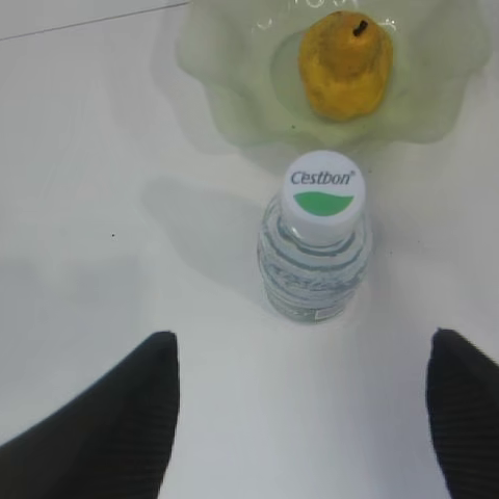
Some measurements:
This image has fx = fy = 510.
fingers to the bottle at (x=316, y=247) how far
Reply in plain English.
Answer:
The gap between the jaw tips and the bottle at (x=316, y=247) is about 8.6 cm.
